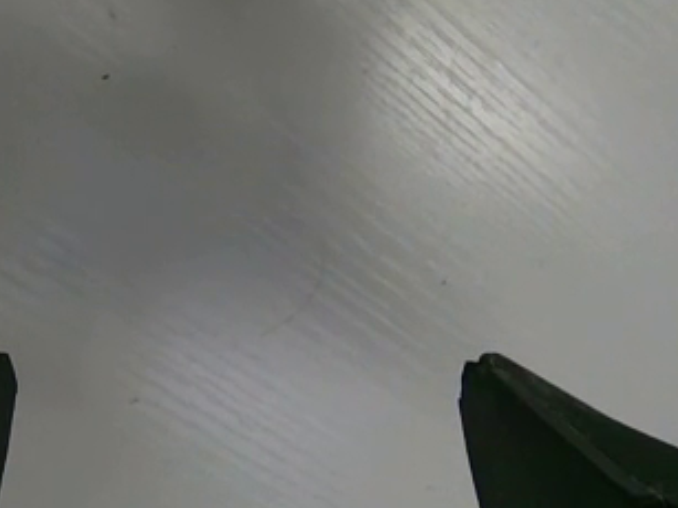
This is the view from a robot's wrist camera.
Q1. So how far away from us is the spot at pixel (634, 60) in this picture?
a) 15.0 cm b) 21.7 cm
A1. b)

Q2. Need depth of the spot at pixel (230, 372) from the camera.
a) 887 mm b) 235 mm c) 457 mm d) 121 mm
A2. b)

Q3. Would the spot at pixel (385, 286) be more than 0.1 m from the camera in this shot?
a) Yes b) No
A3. a)

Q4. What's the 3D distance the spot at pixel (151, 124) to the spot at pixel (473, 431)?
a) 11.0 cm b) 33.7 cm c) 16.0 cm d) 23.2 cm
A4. a)

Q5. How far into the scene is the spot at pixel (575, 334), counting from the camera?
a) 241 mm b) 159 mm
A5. a)

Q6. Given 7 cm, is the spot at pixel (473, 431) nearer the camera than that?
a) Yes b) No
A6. b)

